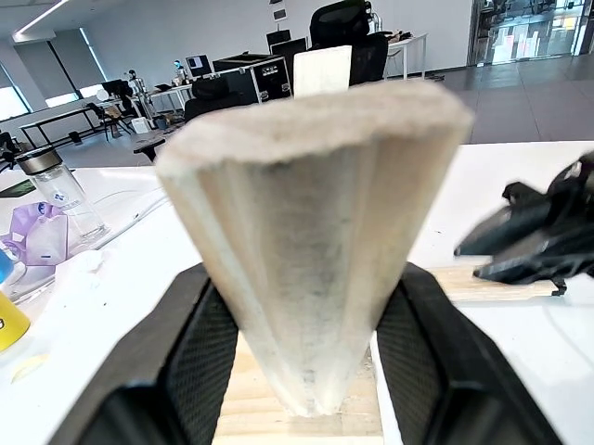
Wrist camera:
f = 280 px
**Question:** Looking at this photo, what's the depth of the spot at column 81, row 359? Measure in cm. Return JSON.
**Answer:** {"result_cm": 26.8}

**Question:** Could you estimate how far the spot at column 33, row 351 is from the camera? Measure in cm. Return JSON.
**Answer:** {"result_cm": 28.5}

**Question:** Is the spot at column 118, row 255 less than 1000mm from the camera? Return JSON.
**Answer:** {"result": true}

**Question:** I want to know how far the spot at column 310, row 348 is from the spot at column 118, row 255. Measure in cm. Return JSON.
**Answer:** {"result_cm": 41.3}

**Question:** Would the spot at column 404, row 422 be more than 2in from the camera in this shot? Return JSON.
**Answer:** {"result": true}

